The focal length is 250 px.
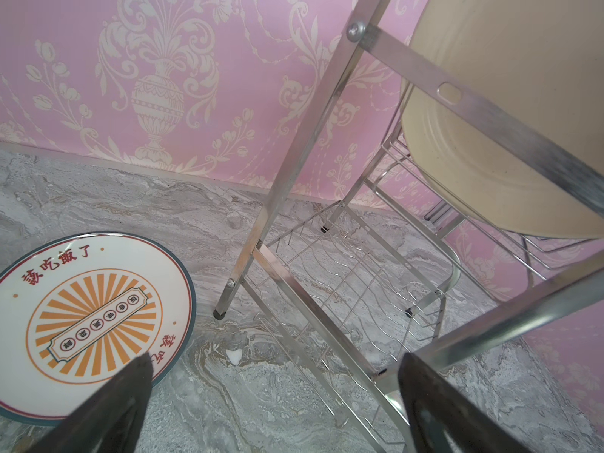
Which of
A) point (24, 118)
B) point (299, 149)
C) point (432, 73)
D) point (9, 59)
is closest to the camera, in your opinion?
point (432, 73)

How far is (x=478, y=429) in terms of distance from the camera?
0.224 feet

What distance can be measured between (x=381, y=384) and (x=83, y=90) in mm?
527

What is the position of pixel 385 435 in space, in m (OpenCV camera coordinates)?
(0.107, 0.258, 0.352)

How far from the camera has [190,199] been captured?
0.449 metres

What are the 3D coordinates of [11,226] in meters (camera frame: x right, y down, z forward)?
(-0.361, 0.000, 0.278)

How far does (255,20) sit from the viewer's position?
14.58 inches

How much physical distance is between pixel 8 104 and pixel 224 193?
0.348 metres

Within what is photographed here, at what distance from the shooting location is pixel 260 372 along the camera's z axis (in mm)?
321

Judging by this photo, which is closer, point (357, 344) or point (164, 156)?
point (357, 344)

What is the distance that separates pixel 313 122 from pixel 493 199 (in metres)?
0.154

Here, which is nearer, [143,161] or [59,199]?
[59,199]

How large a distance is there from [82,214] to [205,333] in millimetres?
238

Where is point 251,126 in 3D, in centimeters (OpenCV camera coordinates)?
(-10.0, -18.3, 48.8)

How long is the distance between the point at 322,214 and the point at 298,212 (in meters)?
0.071

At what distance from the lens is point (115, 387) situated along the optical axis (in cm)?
6.9

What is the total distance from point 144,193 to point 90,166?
0.097 metres

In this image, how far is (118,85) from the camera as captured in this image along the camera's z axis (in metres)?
0.364

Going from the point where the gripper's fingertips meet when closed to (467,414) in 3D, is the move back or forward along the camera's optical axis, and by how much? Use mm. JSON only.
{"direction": "back", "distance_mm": 23}

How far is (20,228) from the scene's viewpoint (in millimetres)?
282

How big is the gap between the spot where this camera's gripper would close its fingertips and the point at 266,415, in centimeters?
25.5

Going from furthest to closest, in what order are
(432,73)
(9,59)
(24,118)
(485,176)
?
(24,118), (9,59), (485,176), (432,73)

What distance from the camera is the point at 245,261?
27.0cm

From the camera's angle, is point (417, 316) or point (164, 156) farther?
point (417, 316)

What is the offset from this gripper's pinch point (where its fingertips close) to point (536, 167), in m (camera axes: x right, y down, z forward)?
(0.114, -0.074, 0.030)

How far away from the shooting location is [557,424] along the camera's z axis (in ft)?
1.760

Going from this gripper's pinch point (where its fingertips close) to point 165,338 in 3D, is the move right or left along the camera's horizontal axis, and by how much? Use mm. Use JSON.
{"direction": "left", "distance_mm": 148}
